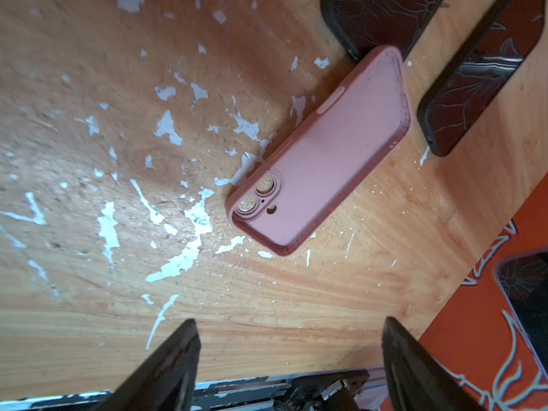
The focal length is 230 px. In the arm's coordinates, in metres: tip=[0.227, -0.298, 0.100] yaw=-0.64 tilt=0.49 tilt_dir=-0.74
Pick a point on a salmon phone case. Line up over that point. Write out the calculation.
Salmon phone case: at (292, 193)
Going straight down, the gripper lands at: (229, 225)
Gap right in the picture ≈ 0.052 m
Gap up in the picture ≈ 0.007 m
Picture right, in the arm's axes = (cos(yaw), sin(yaw)) = (cos(-0.64), sin(-0.64)) = (0.802, -0.597)
Picture up, in the arm's axes = (-sin(yaw), cos(yaw)) = (0.597, 0.802)
Move = gap right * picture right + gap up * picture up = 0.052 * (0.802, -0.597) + 0.007 * (0.597, 0.802) = (0.046, -0.025) m
New position = tip + move = (0.227, -0.298) + (0.046, -0.025) = (0.273, -0.323) m
Length of the move = sqrt(0.046^2 + (-0.025)^2) = 0.052 m
Already lined up (within 0.02 m)? 0.052 >= 0.02, so no
